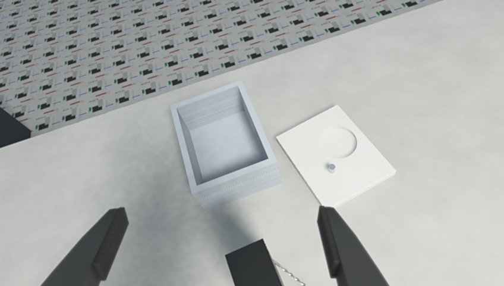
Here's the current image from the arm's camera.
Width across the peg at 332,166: 0.3 inches
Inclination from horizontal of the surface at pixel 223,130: 0°
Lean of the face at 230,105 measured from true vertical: 0°
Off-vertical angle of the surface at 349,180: 90°
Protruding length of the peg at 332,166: 0.4 inches
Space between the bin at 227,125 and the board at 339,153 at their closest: 0.7 inches
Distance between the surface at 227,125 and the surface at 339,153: 6.7 inches
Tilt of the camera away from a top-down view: 33°
